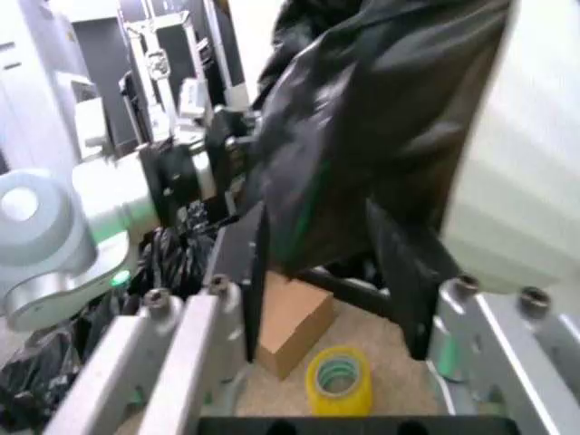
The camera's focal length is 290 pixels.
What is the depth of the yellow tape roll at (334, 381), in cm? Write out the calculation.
Physical size ≈ 11.9 cm
Edges: (305, 381), (370, 381)
Apparent size = 370 - 305 = 65 px
Depth = focal length × physical size / apparent size = 290 × 11.9 / 65 = 53.1 cm
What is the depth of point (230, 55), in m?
1.419
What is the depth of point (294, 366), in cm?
64.7
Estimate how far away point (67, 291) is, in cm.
26.0
